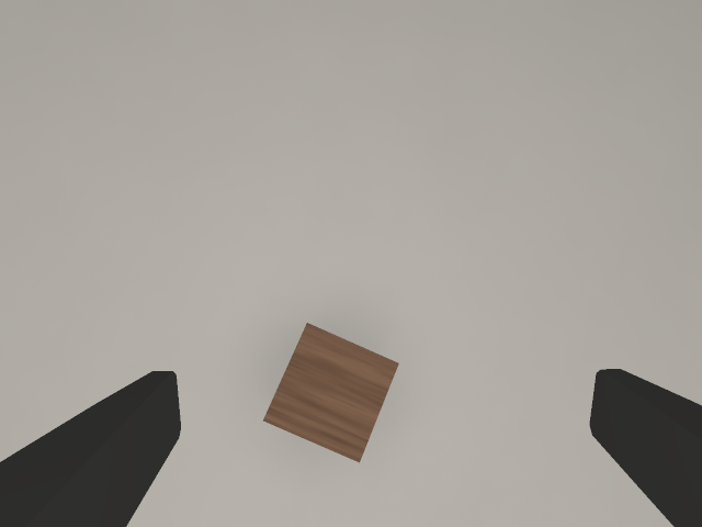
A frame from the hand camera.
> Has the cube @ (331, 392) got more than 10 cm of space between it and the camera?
yes
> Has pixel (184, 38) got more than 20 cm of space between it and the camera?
yes
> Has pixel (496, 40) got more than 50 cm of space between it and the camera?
no
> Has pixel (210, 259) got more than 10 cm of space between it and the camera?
yes
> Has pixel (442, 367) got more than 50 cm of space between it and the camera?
no
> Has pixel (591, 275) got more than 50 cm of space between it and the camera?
no
